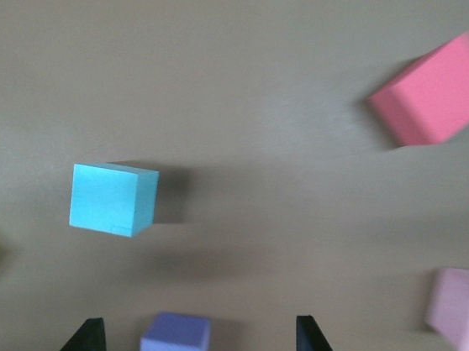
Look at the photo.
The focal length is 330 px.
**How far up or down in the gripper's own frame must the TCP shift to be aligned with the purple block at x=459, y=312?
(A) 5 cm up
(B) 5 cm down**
(B)

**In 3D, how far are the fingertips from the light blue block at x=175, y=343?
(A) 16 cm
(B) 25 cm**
(A)

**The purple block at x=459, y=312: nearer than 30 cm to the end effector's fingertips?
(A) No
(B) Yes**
(B)

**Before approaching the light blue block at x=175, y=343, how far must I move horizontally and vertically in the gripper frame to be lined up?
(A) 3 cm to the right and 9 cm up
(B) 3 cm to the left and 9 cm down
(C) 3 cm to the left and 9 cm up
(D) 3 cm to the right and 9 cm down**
(B)

